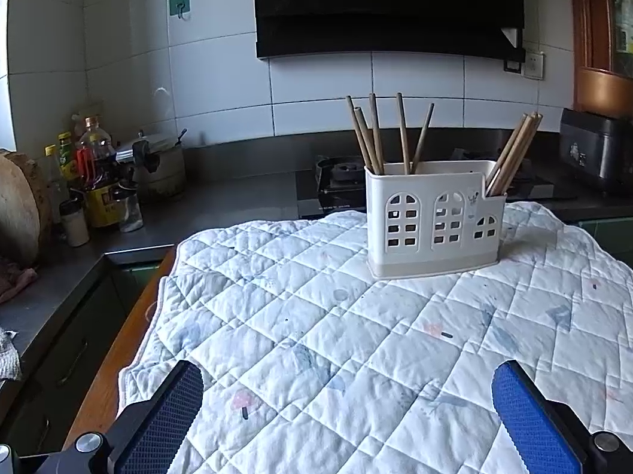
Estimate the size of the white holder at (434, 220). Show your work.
True span ≈ 15.7 cm
Edges: (434, 161), (438, 274)
Apparent span = √((438 − 434)² + (274 − 161)²) = 113 px
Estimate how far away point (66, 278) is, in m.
0.580
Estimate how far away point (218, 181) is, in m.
1.109
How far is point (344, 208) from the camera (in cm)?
80.7
